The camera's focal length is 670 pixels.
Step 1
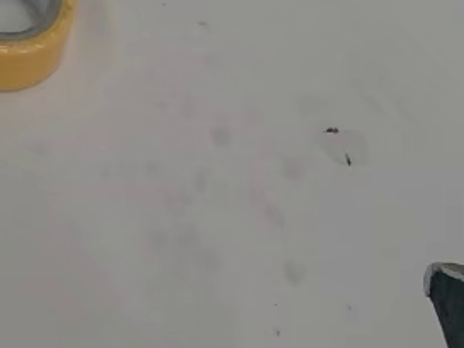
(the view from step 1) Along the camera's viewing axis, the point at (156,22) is 8.8 inches out.
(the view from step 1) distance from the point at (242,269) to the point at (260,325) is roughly 0.7 inches
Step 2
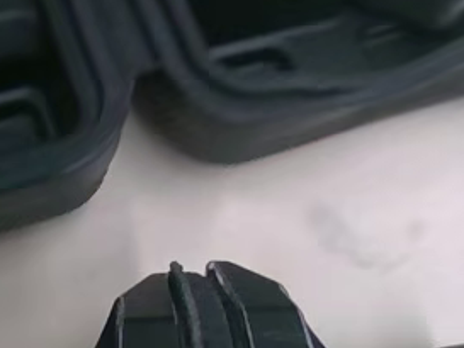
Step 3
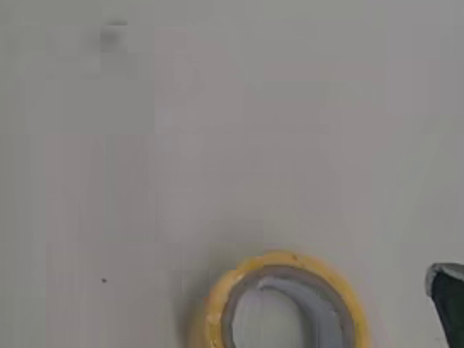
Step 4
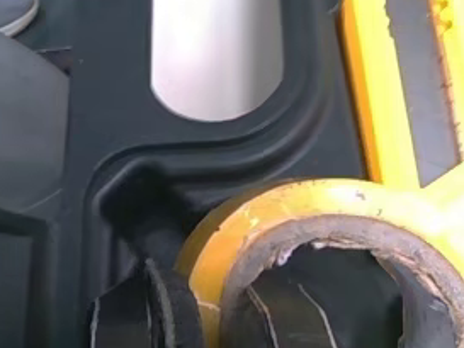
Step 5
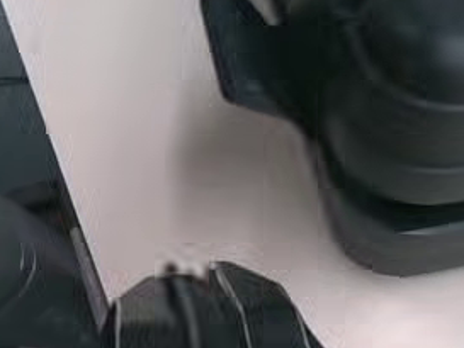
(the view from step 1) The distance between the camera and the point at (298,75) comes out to 9.4 inches.
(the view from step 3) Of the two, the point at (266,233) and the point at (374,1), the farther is the point at (374,1).
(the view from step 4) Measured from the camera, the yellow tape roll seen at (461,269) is 3.8 inches away.
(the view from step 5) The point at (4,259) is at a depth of 17.2 inches.
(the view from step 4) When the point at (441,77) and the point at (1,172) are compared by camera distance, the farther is the point at (1,172).
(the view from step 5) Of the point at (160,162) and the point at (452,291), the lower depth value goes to the point at (452,291).
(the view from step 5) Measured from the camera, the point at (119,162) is 6.2 inches away.
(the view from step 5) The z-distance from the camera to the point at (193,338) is 2.7 inches.
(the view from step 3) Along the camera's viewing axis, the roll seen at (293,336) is 7.5 inches out.
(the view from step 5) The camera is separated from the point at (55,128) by 6.7 inches.
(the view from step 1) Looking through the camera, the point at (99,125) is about 7.9 inches away.
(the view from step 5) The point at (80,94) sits 6.9 inches from the camera.
